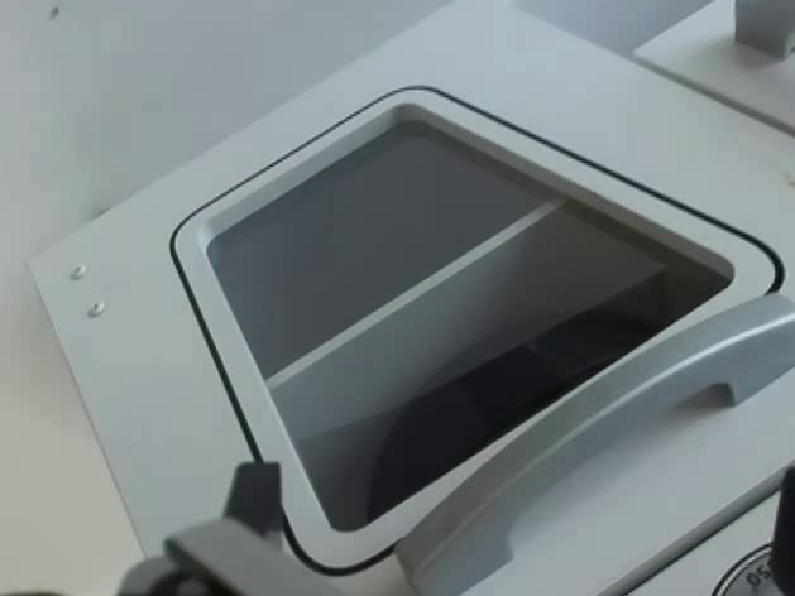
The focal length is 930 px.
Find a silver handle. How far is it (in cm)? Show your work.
Position in the image: (743, 347)
Opposite edges: (404, 570), (793, 303)
Size in pixels = √((793 - 404)² + (570 - 303)²) = 472 px
Actual size ≈ 12.2 cm
Distance = focal length · actual size / size in pixels = 930 · 12.2 / 472 = 24.0 cm
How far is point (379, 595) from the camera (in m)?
0.25
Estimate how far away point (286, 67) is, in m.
0.55
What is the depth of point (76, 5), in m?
0.48
